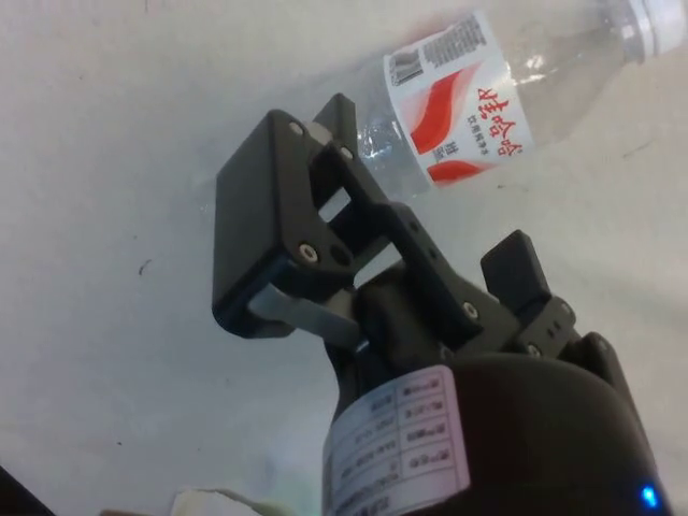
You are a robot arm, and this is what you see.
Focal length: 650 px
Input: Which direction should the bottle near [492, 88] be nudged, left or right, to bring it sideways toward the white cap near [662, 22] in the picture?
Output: right
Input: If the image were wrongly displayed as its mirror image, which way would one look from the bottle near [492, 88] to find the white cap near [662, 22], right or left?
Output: left
